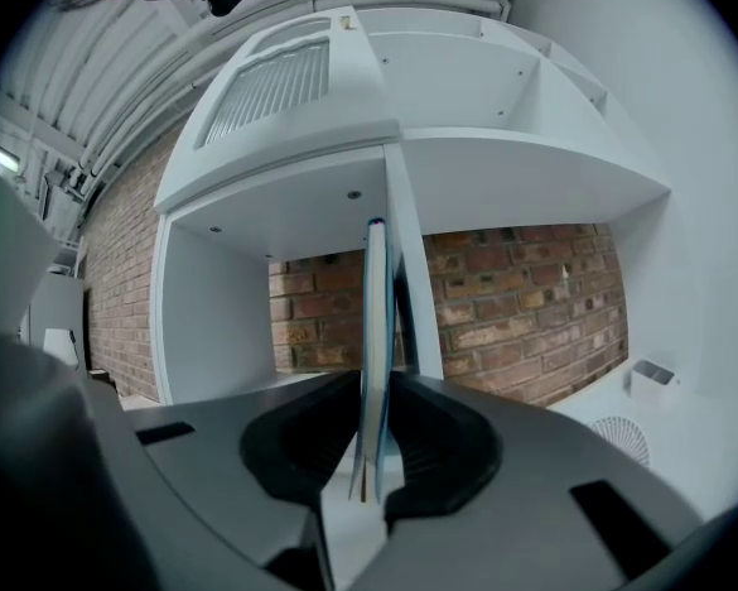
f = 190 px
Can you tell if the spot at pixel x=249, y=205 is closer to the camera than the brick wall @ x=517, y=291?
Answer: Yes
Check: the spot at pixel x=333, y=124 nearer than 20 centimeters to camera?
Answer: Yes
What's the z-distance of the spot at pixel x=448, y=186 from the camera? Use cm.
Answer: ~20 centimeters
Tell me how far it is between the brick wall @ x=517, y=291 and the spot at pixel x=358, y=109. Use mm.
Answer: ~491 millimeters
